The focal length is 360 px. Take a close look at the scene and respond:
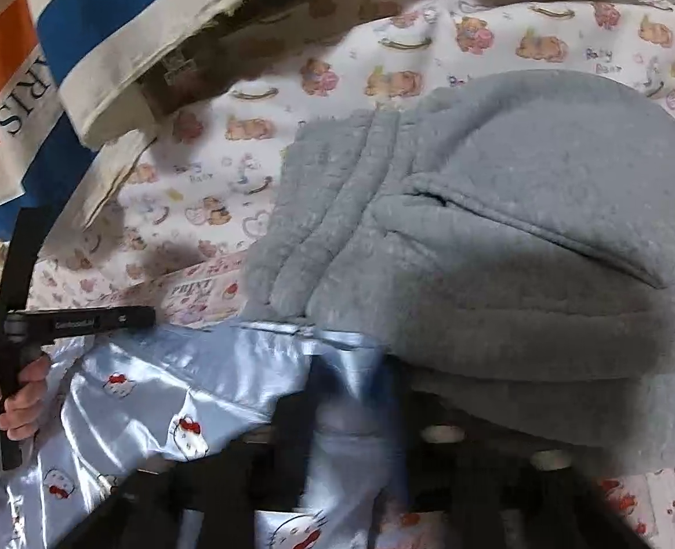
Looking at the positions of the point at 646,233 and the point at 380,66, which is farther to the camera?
the point at 380,66

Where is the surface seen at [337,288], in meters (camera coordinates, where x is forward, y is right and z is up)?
(0.143, 0.000, -0.006)

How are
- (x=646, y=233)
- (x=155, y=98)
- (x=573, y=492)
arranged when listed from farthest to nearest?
(x=155, y=98)
(x=646, y=233)
(x=573, y=492)

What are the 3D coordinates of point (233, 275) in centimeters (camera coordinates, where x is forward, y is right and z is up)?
(31.6, -9.5, -0.1)

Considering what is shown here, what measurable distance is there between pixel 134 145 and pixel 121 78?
11.1 centimetres

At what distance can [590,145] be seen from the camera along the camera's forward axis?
12.4 centimetres

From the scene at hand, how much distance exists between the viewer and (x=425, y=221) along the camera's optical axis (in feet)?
0.466

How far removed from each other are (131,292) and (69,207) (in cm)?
12.9

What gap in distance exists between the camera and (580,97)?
147mm

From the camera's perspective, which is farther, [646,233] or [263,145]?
[263,145]

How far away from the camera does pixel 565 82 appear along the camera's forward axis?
0.517 feet

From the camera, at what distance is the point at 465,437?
3.00 inches

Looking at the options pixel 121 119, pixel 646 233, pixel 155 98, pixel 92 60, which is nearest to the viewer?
pixel 646 233

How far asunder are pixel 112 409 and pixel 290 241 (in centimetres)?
18.4

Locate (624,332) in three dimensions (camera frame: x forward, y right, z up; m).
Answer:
(0.078, 0.084, -0.017)

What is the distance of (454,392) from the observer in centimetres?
11.1

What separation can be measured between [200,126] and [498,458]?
12.66 inches

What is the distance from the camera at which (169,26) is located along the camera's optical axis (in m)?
0.182

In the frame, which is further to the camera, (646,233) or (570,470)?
(646,233)

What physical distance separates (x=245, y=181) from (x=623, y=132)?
298 mm

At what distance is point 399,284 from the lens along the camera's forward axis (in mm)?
132

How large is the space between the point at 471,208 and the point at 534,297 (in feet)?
0.157

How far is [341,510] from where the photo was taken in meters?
0.120
